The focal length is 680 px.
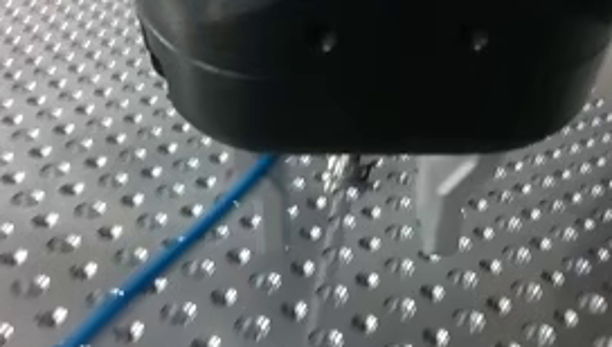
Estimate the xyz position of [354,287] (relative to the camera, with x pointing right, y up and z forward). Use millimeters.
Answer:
(14, -34, 202)

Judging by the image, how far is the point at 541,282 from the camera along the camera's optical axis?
0.218 m

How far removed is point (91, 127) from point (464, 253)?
0.152 metres

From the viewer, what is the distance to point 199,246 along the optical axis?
0.210 metres

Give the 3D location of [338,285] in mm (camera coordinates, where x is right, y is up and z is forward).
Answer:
(10, -33, 202)

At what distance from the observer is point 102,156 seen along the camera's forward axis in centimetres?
25.0

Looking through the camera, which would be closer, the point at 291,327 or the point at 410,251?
the point at 291,327

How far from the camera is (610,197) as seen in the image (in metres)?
0.279

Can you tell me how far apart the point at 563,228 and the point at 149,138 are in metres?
0.160

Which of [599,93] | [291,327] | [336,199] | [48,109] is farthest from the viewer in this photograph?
[599,93]

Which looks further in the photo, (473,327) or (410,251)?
(410,251)

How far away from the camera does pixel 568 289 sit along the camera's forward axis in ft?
0.710

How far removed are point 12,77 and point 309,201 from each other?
152 mm

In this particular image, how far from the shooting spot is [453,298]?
20.4 centimetres

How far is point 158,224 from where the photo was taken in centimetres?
22.0

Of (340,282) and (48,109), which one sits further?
(48,109)

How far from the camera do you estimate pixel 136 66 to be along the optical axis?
331 millimetres

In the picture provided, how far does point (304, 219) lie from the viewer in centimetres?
23.1

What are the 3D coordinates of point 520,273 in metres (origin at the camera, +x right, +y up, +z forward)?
(0.070, -0.032, 0.220)

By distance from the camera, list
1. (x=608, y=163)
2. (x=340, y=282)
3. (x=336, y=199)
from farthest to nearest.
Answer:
(x=608, y=163), (x=336, y=199), (x=340, y=282)

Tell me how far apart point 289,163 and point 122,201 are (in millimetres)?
68

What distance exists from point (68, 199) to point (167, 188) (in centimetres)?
3.3

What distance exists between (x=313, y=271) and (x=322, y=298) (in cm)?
1.3
